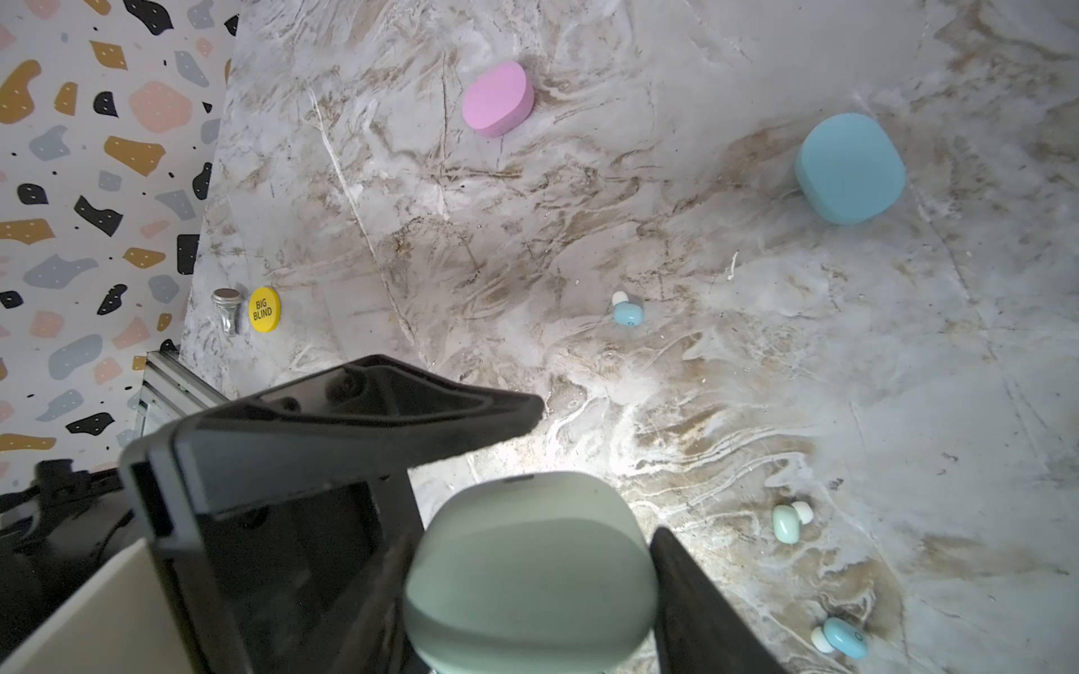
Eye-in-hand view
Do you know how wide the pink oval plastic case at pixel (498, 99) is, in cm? 6.0 cm
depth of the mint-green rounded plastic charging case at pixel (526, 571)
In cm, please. 8.1 cm
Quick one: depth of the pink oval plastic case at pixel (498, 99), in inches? 11.9 in
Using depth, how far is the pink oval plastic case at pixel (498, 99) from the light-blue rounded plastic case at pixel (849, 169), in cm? 24.2 cm
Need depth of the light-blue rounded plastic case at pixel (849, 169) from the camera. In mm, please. 216 mm
